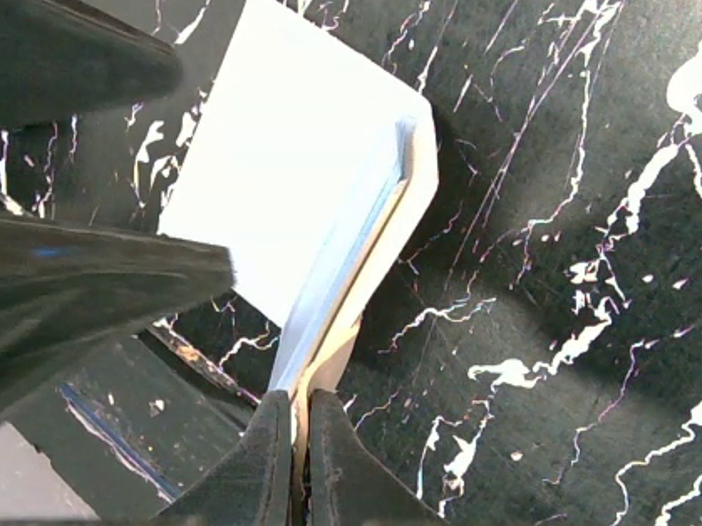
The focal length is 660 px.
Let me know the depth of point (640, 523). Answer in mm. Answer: From where the picture was taken, point (640, 523) is about 208 millimeters away.
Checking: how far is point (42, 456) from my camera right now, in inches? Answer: Seen from the camera, point (42, 456) lies at a depth of 14.7 inches.
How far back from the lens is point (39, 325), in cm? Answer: The camera is separated from point (39, 325) by 13.2 centimeters.
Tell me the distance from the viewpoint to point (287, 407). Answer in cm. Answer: The distance between the lens and point (287, 407) is 12.6 centimeters.
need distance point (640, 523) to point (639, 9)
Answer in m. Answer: The vector from point (640, 523) to point (639, 9) has a length of 0.154 meters.
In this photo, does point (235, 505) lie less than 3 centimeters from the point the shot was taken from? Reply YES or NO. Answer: NO
